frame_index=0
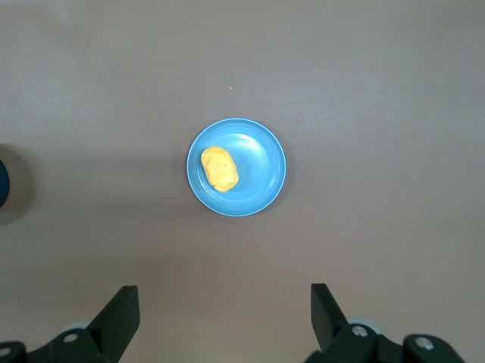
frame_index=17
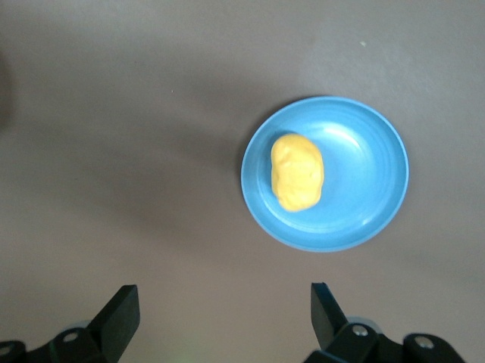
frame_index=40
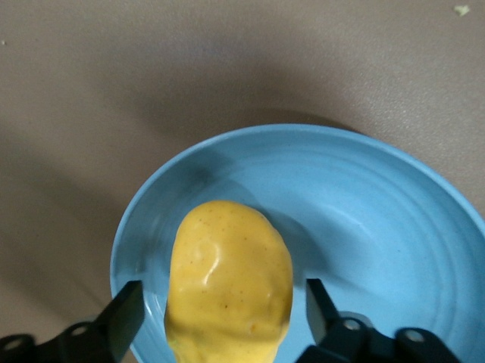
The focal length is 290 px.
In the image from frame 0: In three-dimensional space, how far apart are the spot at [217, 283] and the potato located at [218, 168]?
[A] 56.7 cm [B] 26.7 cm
[B]
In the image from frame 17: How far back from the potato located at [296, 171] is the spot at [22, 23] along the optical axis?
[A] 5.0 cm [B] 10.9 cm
[A]
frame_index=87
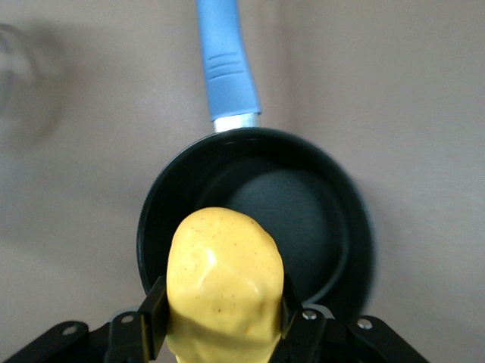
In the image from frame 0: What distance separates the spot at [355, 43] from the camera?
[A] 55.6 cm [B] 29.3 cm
[A]
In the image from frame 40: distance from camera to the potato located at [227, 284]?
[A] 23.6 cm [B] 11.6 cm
[B]
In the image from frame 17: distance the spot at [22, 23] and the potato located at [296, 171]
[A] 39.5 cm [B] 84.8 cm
[A]
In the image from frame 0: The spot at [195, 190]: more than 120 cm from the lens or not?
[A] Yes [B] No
[B]
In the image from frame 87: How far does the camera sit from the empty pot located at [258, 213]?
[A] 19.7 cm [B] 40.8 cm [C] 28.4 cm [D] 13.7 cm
[C]
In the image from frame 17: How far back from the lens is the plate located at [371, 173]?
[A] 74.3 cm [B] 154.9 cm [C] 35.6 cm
[C]
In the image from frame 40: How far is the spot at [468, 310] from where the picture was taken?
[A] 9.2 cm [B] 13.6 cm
[B]
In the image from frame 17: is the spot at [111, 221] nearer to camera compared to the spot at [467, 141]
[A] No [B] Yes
[A]
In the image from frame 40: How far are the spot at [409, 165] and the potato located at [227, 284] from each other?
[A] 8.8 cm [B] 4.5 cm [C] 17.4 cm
[A]
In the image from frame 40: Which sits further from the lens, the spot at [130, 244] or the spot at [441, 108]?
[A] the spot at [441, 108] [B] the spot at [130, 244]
[B]
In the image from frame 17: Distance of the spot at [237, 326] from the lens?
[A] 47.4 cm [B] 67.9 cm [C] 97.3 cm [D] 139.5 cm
[A]
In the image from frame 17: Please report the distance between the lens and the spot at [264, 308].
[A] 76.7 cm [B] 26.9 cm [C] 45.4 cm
[C]
